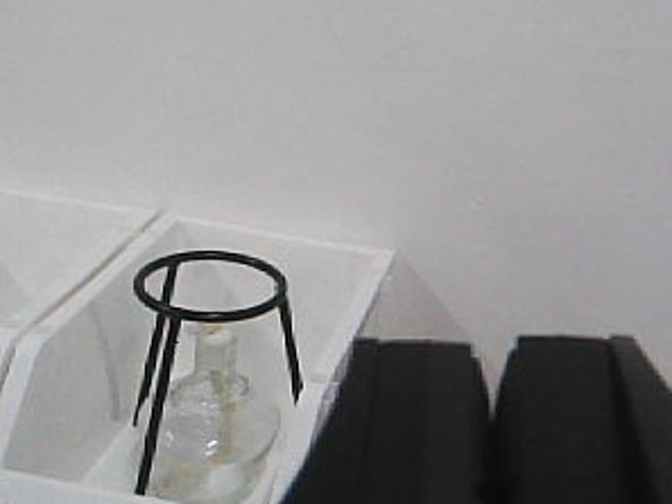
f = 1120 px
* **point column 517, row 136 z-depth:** 0.691 m
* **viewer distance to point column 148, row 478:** 0.627 m
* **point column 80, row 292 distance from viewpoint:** 0.653 m
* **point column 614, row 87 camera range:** 0.665 m
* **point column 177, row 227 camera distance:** 0.751 m
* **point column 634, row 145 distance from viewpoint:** 0.676 m
